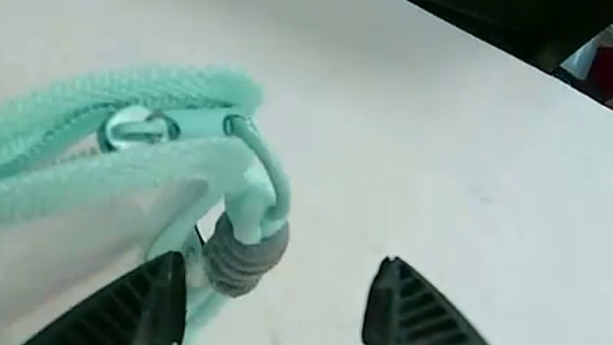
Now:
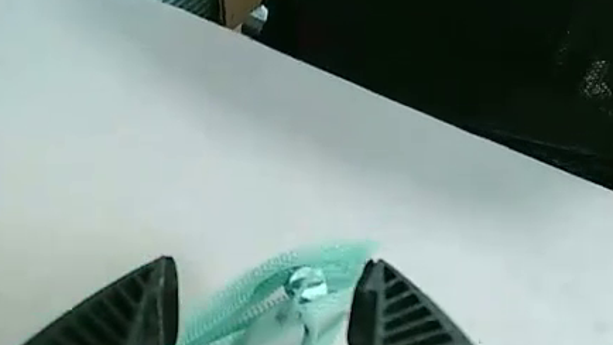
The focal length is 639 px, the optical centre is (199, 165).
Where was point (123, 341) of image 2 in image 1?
on the gripper
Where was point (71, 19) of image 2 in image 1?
out of view
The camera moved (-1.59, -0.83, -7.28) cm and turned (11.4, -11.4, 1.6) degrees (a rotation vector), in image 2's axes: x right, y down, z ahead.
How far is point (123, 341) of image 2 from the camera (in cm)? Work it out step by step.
In image 1: it moves with the camera, so can't triangulate
Estimated depth ≈ 10.8 cm
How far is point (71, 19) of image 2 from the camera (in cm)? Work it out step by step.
In image 1: out of view, so can't triangulate
Estimated depth ≈ 57.1 cm
